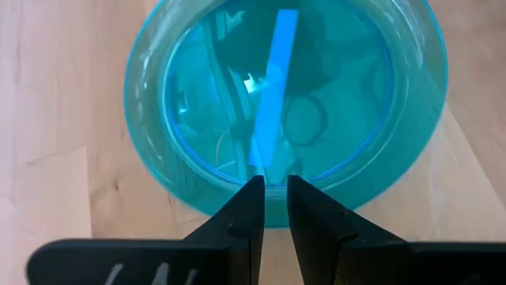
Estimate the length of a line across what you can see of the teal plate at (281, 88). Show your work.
Real size ≈ 16.2 cm
Edge pixels: (125, 113), (439, 113)
Apparent size = 439 - 125 = 314 px
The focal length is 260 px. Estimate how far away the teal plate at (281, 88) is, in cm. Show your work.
Distance from the camera = focal length · real size / apparent size = 260 · 16.2 / 314 = 13.4 cm
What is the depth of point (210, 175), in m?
0.128
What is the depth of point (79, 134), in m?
0.152
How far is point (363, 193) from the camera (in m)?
0.115
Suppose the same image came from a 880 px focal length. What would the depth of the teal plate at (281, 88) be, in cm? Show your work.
Distance from the camera = focal length · real size / apparent size = 880 · 16.2 / 314 = 45.4 cm
